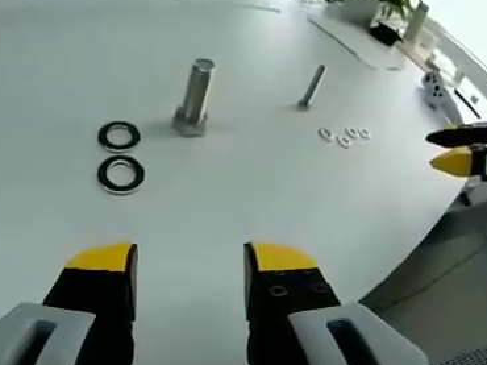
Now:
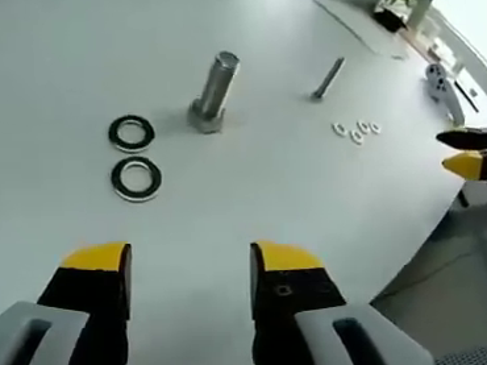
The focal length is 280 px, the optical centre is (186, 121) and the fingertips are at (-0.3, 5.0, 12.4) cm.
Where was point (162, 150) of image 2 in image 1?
[146, 151]
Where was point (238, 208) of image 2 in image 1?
[221, 206]
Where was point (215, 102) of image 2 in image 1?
[196, 107]
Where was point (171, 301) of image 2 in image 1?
[170, 299]
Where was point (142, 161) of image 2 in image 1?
[126, 160]
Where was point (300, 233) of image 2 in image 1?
[286, 232]
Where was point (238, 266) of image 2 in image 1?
[233, 267]
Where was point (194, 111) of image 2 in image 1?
[178, 117]
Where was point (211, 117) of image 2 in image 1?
[194, 122]
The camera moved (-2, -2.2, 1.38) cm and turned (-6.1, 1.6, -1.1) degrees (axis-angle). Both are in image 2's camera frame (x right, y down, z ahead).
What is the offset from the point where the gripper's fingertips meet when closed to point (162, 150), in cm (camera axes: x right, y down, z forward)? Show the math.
Match in image 1: (146, 151)
Lens distortion: small
Without the rotation = (146, 151) rotated by (6.1, -1.6, 1.1) degrees = (138, 120)
Parallax in y = 120 - 150 = -30 px
Pixels from centre = 120 - 121 = -1 px
Depth = (focal length × move down - pixels from centre × move ahead) / parallax = (280 × (-2.2) - (-1) × 1.38) / (-30) = (-616 - (-1.38)) / (-30) = -614.62 / (-30) = 20.5 cm
Right of the camera = (x - centre x) × depth / focal length = (162 - 186) × 20.5 / 280 = -1.8 cm
Down from the camera = (y - centre y) × depth / focal length = (150 - 121) × 20.5 / 280 = 2.1 cm
From the fingertips = (right, down, depth) - fingertips = (-1.8, 2.1, 20.5) - (-0.3, 5.0, 12.4) = (-1.5, -2.9, 8.1) cm
If I closed now, would that point be between the fingertips? no
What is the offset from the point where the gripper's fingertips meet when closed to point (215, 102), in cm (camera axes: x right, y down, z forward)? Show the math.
Match in image 1: (196, 107)
Lens distortion: small
Without the rotation = (196, 107) rotated by (6.1, -1.6, 1.1) degrees = (189, 77)
Parallax in x = 189 - 215 = -26 px
Pixels from centre = 189 - 186 = 3 px
Depth = (focal length × move right - pixels from centre × move ahead) / parallax = (280 × (-2) - 3 × 1.38) / (-26) = (-560 - 4.14) / (-26) = -564.14 / (-26) = 21.7 cm
Right of the camera = (x - centre x) × depth / focal length = (215 - 186) × 21.7 / 280 = 2.2 cm
Down from the camera = (y - centre y) × depth / focal length = (102 - 121) × 21.7 / 280 = -1.5 cm
From the fingertips = (right, down, depth) - fingertips = (2.2, -1.5, 21.7) - (-0.3, 5.0, 12.4) = (2.5, -6.5, 9.3) cm
If I closed now, would that point be between the fingertips? no
